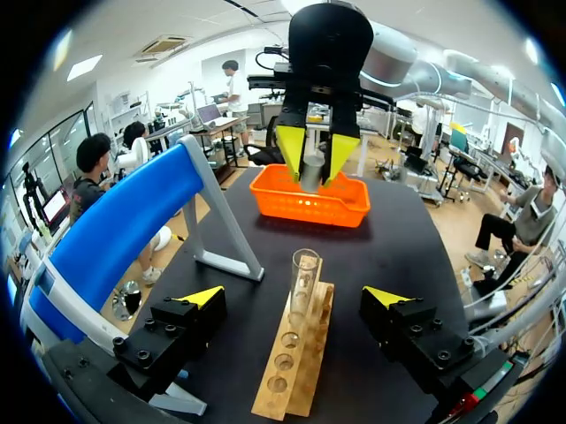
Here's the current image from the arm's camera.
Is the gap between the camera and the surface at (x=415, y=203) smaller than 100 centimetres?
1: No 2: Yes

2: Yes

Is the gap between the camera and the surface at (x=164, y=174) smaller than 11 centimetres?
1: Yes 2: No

2: No

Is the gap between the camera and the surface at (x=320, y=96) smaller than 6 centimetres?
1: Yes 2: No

2: No

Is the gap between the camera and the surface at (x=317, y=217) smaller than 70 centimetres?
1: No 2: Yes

2: Yes

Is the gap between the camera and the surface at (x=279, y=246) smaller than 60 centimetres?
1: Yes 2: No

1: Yes

